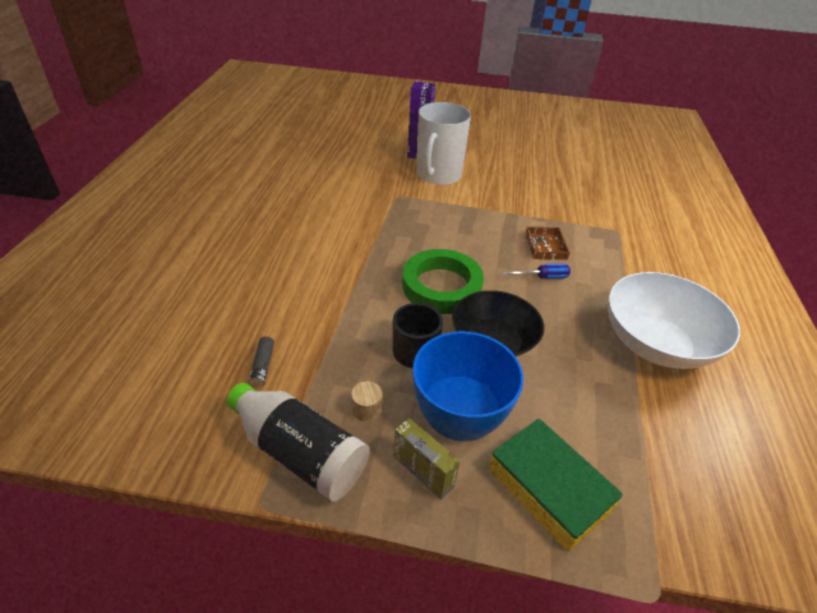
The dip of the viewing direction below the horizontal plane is 43 deg.
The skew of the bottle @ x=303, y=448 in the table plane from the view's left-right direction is 35 deg.
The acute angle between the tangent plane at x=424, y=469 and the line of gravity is 0 deg.
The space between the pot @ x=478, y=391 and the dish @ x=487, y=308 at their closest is 0.8 centimetres.
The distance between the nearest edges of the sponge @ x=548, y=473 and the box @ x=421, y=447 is 4.2 centimetres.
